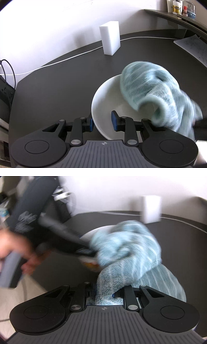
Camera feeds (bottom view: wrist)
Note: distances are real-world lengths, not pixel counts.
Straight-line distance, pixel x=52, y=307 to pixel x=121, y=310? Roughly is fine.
Straight line: 48 mm.

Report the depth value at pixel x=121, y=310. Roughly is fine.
Roughly 59 mm.

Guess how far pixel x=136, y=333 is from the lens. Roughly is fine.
About 38 mm.

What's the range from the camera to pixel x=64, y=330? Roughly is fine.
Around 38 mm.

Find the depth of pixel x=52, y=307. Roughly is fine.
It's roughly 55 mm from the lens.

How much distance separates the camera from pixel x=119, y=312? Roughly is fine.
Estimated at 57 mm.

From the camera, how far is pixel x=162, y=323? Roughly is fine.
Around 41 mm.

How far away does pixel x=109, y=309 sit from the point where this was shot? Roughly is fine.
About 60 mm from the camera.

